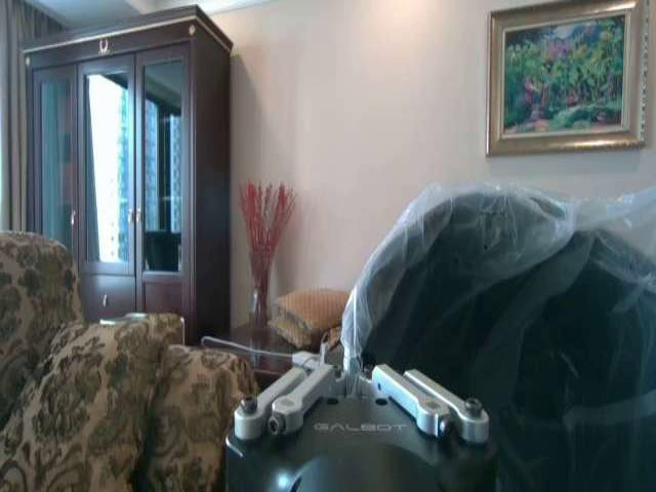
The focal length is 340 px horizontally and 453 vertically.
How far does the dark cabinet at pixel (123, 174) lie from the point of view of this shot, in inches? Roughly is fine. around 94 inches
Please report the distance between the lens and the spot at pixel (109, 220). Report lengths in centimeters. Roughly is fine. around 243 centimeters
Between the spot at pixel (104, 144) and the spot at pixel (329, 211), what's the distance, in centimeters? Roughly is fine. around 171 centimeters
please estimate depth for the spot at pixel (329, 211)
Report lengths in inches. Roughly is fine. around 94 inches
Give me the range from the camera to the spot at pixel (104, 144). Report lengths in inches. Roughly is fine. around 96 inches
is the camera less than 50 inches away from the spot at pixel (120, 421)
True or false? true
